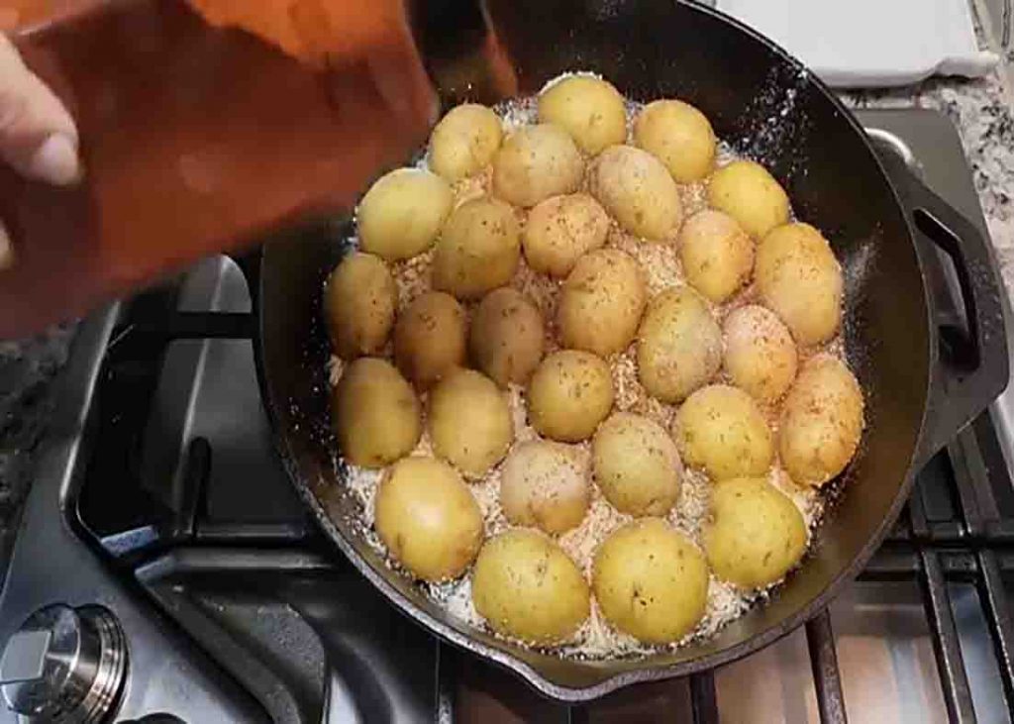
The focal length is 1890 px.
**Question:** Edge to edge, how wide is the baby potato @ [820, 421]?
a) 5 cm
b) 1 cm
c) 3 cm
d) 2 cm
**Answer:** c

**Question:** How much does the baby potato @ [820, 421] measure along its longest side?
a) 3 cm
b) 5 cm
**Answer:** b

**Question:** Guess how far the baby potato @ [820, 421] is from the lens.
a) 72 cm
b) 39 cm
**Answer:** a

